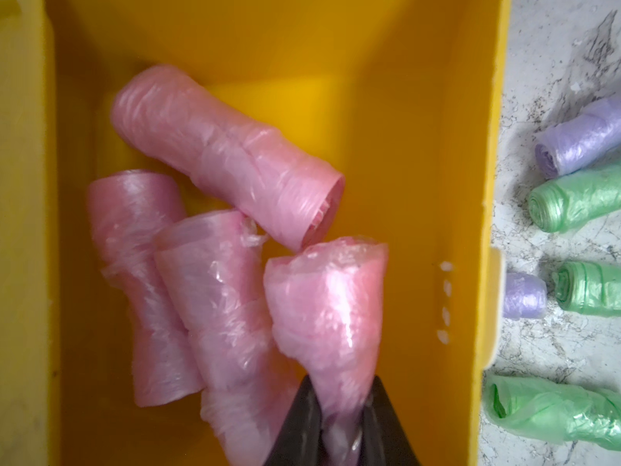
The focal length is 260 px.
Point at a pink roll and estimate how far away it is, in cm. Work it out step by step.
Location: (236, 156)
Edges: (203, 191), (251, 118)
Apparent size = √((251 - 203)² + (191 - 118)²) = 87 px
Real size ≈ 3.7 cm
Depth = focal length · real size / apparent size = 260 · 3.7 / 87 = 11.1 cm
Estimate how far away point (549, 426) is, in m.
0.20
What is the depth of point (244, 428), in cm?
10.1
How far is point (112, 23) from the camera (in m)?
0.10
